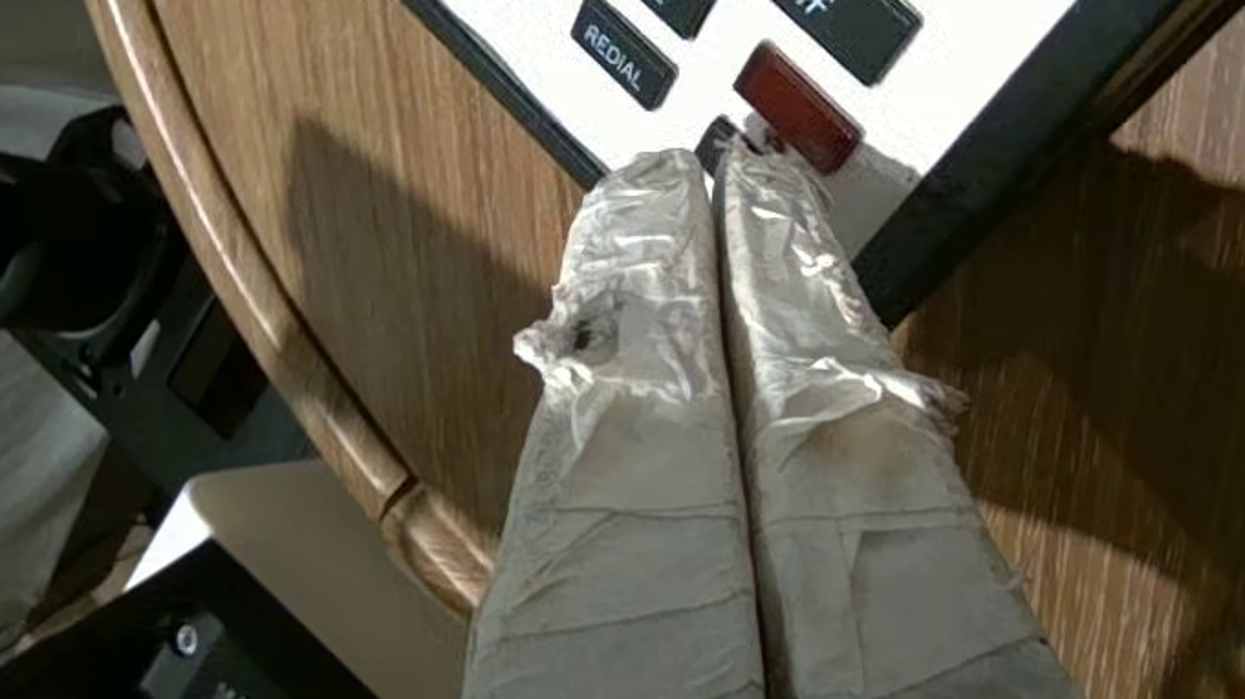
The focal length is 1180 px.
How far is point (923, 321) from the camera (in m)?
0.169
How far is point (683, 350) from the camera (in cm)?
9.7
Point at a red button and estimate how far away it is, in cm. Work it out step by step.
Pixel: (815, 129)
Opposite edges: (747, 63), (846, 158)
Size in the image = √((846 - 747)² + (158 - 63)²) = 137 px
Real size ≈ 1.5 cm
Depth = focal length × real size / size in the image = 1180 × 1.5 / 137 = 12.9 cm
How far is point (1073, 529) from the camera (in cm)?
16.6
